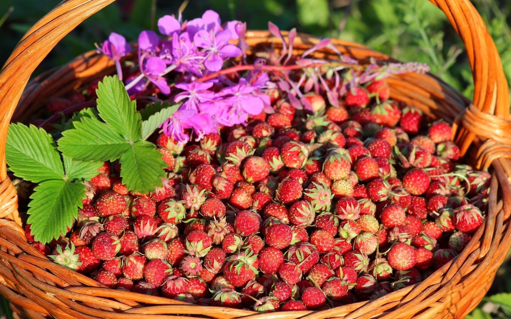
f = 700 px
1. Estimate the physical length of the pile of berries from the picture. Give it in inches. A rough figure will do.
9
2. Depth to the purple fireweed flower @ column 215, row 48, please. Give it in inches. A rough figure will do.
16
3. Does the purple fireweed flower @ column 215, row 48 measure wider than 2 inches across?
no
